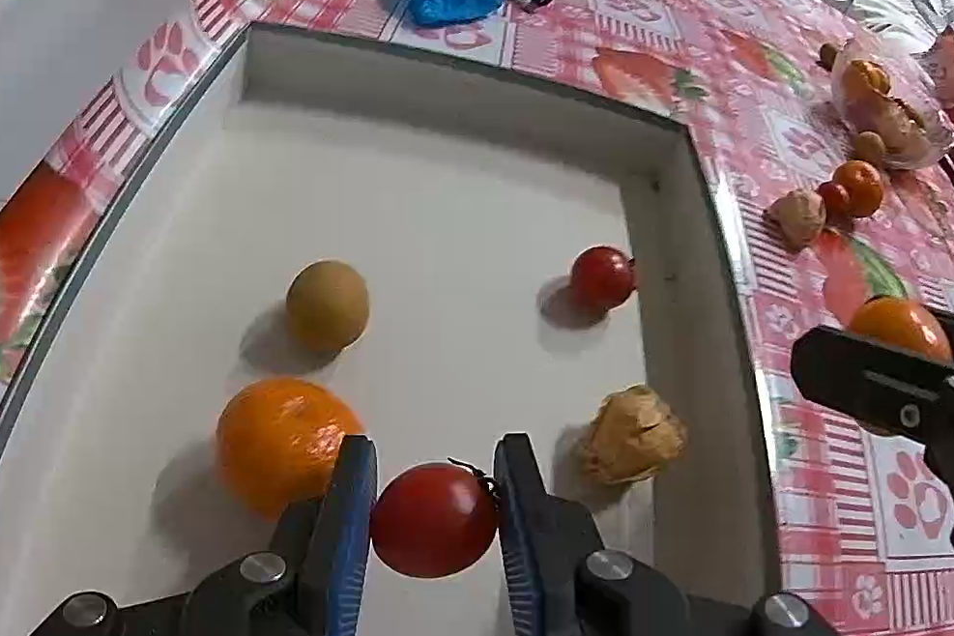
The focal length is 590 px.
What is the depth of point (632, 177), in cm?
26.6
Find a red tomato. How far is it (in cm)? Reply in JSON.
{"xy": [433, 520], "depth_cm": 10.6}
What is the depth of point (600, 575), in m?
0.08
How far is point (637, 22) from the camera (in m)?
0.39
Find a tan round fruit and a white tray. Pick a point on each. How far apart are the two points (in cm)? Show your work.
Tan round fruit: at (326, 302), depth ≈ 16.8 cm
White tray: at (459, 184), depth ≈ 24.2 cm
Offset in the image plane ≈ 6.5 cm
Depth offset = 24.2 − 16.8 = 7.4 cm
Straight-line distance = √(offset in the image plane² + depth offset²) = √(6.5² + 7.4²) = 9.8 cm
